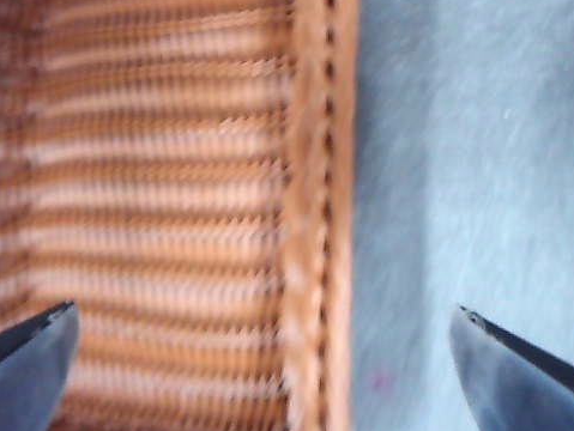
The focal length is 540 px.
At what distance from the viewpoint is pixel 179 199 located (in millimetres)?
245

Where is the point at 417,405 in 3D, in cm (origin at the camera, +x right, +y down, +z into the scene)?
(5.4, 7.8, 22.5)

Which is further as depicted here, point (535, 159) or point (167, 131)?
point (167, 131)

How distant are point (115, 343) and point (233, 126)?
11.6cm

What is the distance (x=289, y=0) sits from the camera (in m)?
0.23

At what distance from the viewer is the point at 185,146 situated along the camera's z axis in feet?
0.80

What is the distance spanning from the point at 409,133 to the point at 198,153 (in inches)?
3.64

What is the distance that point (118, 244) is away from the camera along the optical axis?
9.93 inches

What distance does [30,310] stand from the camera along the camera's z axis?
265mm

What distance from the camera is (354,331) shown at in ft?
0.76

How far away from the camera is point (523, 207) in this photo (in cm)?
21.2

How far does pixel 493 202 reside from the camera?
21.5 cm

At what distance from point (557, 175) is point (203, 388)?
173 millimetres

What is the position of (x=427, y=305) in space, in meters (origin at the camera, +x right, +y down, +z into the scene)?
(0.057, 0.037, 0.223)

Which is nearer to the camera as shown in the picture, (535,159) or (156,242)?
(535,159)

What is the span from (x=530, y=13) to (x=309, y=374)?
0.16 meters

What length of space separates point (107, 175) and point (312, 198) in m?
0.12

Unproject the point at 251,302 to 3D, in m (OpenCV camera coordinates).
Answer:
(-0.016, 0.039, 0.239)

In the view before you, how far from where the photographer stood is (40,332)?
0.11 metres

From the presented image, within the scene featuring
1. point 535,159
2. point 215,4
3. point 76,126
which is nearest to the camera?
point 535,159

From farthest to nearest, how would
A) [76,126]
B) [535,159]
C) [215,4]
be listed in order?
[76,126]
[215,4]
[535,159]

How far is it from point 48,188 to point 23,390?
18.1cm

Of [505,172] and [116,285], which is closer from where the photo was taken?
[505,172]
